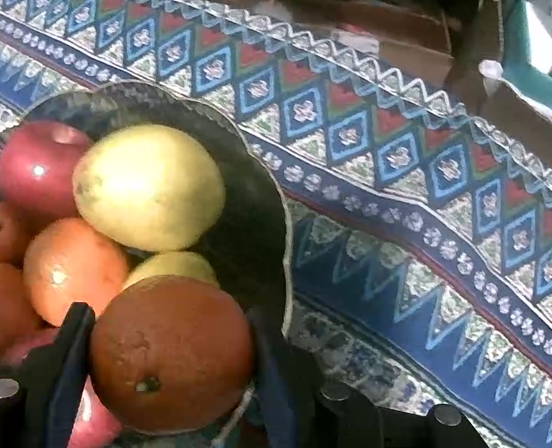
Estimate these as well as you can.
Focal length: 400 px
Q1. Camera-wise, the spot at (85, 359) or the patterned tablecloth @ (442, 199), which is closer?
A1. The spot at (85, 359).

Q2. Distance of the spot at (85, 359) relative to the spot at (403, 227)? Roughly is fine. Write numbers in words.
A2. Seventeen centimetres.

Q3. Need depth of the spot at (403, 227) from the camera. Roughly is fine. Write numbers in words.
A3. Twenty-one centimetres.

